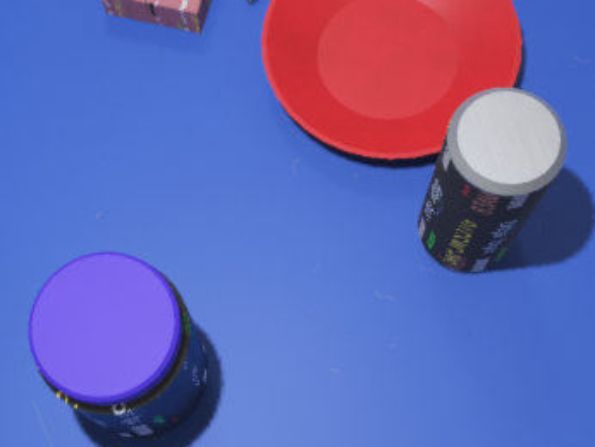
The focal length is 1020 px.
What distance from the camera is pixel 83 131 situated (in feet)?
2.011

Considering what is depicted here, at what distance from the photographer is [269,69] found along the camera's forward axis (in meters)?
0.599

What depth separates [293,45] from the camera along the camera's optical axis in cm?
61.6

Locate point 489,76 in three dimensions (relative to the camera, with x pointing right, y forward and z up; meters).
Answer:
(0.112, 0.605, 0.086)

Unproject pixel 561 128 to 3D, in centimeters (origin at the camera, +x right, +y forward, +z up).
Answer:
(11.8, 46.8, 4.3)

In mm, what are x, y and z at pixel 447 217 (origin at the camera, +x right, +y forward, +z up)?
(75, 516, 3)

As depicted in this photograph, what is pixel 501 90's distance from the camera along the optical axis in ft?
1.553

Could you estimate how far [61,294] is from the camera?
0.455 meters

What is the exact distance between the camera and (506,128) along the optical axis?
0.466m

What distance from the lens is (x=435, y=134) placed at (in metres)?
0.592

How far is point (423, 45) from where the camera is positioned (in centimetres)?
62.5

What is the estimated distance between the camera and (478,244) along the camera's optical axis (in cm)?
53.0
